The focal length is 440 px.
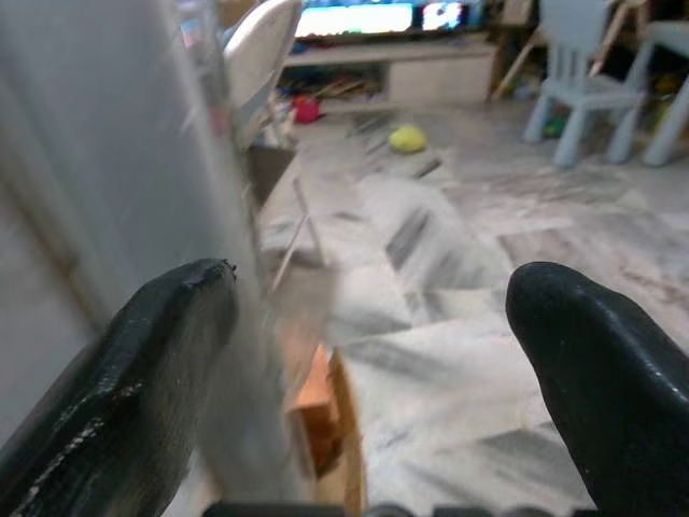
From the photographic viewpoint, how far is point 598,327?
7.2 cm

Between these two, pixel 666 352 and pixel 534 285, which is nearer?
pixel 666 352

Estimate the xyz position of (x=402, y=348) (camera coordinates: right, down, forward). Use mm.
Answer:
(132, 221, 1069)

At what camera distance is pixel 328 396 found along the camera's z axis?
2.473ft

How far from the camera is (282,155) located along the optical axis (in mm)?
1036

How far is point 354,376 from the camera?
3.323 feet

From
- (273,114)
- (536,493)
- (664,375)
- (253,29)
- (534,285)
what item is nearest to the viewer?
(664,375)

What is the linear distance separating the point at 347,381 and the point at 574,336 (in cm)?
95.2

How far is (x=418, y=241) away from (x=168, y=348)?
1362 millimetres

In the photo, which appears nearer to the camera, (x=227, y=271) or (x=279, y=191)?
(x=227, y=271)

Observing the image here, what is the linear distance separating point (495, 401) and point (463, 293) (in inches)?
13.32

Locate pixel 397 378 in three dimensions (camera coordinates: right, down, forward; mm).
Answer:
(114, 276, 1003)

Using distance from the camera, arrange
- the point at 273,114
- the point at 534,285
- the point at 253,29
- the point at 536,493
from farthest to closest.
the point at 273,114
the point at 536,493
the point at 253,29
the point at 534,285

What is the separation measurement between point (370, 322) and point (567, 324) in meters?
1.070

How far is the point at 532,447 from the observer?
34.51 inches

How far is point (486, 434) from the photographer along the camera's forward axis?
89.9cm

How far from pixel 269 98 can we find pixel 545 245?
0.941m

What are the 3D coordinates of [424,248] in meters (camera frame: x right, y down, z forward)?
(0.240, -0.029, 1.379)

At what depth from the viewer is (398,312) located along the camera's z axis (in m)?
1.161

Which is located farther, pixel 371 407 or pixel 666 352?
pixel 371 407

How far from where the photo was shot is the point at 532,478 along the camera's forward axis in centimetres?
83.3

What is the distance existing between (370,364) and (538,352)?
3.174 ft

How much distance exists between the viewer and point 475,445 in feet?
2.894
